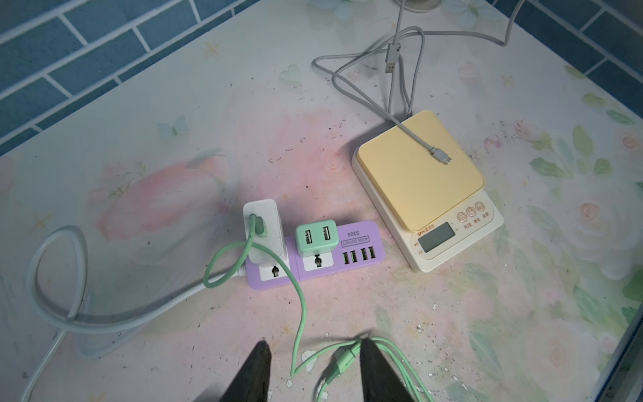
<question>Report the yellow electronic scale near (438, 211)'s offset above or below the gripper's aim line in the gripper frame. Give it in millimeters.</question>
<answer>32 millimeters down</answer>
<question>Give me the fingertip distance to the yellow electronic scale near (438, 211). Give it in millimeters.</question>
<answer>240 millimeters</answer>
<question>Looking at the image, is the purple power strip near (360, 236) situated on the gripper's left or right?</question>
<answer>right</answer>
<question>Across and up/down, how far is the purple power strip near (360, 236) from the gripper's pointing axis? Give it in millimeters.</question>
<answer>54 millimeters to the right, 53 millimeters down</answer>
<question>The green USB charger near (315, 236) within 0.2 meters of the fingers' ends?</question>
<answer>yes</answer>
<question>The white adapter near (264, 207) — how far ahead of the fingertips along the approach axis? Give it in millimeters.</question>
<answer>128 millimeters</answer>
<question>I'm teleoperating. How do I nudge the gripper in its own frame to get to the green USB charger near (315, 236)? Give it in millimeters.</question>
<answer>1 millimeter to the right, 28 millimeters down, 122 millimeters forward</answer>
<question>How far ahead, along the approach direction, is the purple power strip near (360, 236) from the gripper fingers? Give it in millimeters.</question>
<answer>162 millimeters</answer>
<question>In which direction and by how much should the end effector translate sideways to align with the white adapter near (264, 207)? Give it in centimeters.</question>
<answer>4.6 centimeters to the left</answer>
